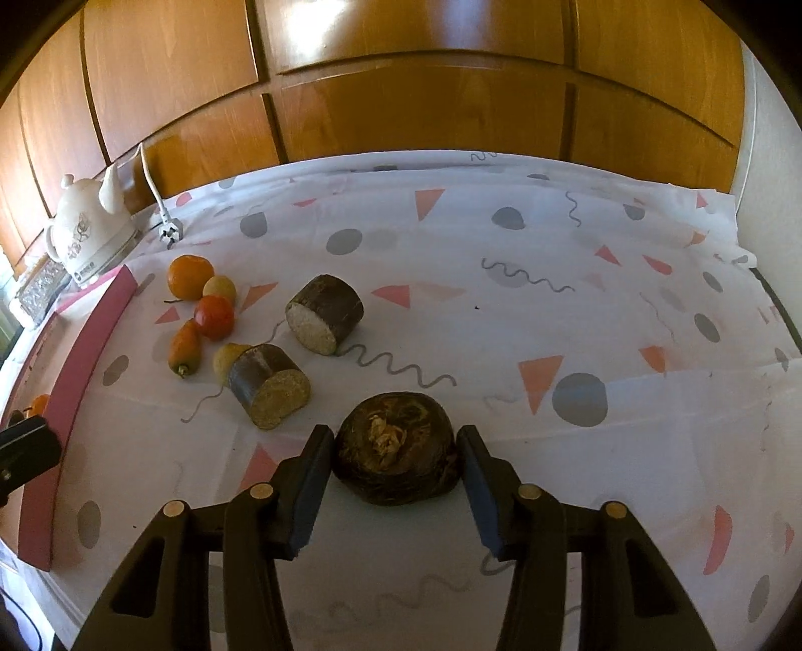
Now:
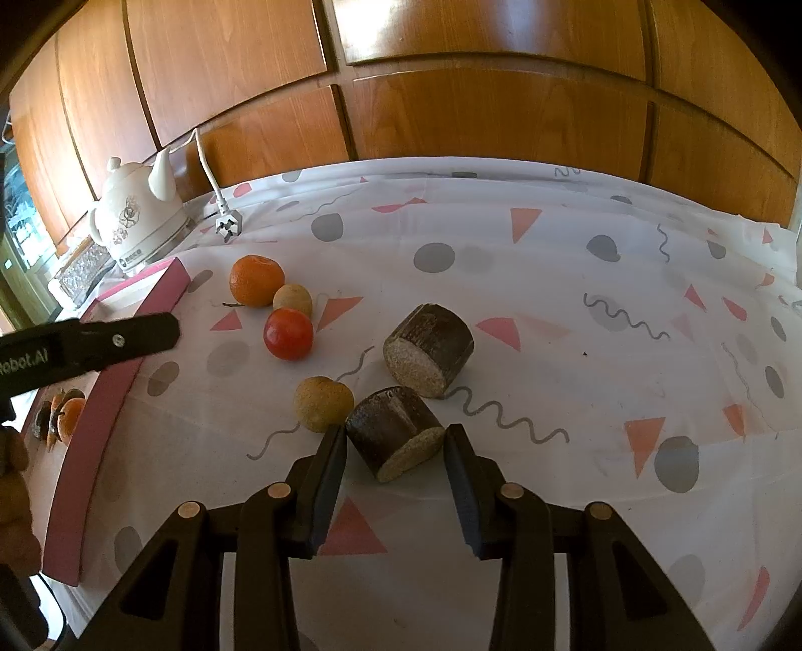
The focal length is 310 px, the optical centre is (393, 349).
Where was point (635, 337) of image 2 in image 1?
[534, 291]
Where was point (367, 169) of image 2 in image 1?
[295, 170]
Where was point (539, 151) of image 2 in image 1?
[456, 139]
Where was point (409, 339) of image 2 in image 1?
[300, 303]
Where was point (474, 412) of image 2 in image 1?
[367, 363]
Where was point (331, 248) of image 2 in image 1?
[256, 243]
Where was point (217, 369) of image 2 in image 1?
[158, 355]
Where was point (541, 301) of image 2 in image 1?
[438, 268]
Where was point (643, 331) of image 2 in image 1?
[544, 286]
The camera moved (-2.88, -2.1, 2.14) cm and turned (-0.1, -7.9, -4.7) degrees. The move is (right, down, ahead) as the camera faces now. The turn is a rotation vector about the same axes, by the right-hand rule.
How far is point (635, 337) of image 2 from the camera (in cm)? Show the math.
In image 1: (534, 291)
Lens distortion: too large to triangulate
Depth ≈ 14.3 cm
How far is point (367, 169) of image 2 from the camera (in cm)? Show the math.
In image 1: (295, 170)
Lens distortion: too large to triangulate
Depth ≈ 33.2 cm
